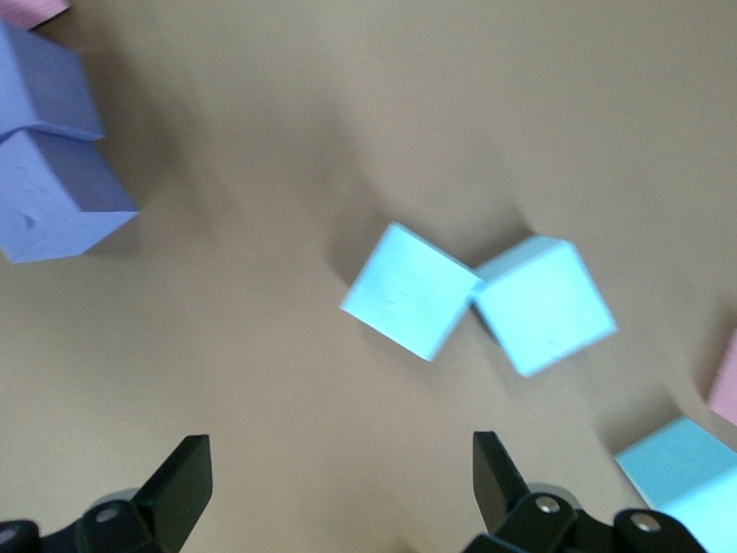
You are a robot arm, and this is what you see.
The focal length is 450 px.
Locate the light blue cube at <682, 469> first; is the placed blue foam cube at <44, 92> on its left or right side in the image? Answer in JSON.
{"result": "left"}

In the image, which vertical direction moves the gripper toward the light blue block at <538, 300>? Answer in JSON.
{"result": "up"}

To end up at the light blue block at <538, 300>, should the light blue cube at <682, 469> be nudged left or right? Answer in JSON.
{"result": "left"}

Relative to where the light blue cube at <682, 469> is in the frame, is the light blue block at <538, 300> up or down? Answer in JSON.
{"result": "up"}

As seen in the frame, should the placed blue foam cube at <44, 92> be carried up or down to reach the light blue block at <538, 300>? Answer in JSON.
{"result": "down"}

